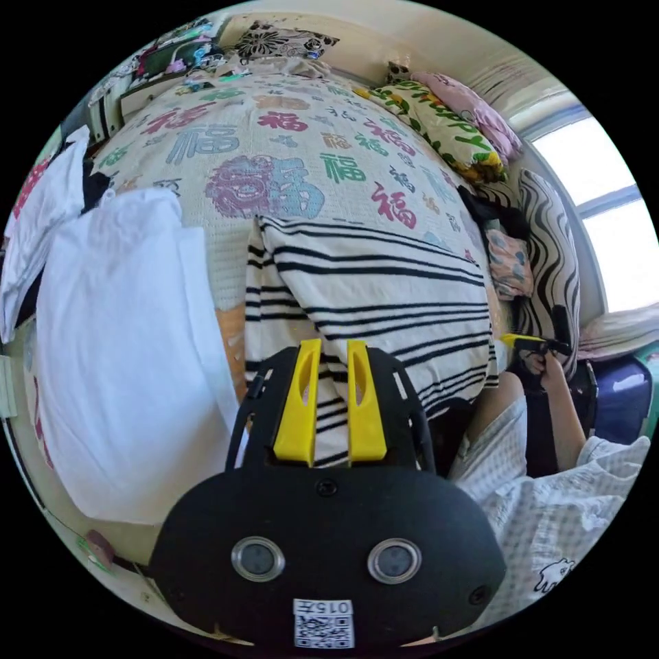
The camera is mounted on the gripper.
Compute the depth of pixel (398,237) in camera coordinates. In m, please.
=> Close to 0.288 meters.
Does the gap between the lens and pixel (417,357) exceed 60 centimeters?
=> No.
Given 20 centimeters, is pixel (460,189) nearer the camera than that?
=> No.
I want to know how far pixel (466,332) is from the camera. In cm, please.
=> Approximately 33.8 centimeters.
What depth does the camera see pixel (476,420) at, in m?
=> 0.417 meters.
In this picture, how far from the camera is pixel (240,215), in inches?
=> Estimated at 8.4 inches.
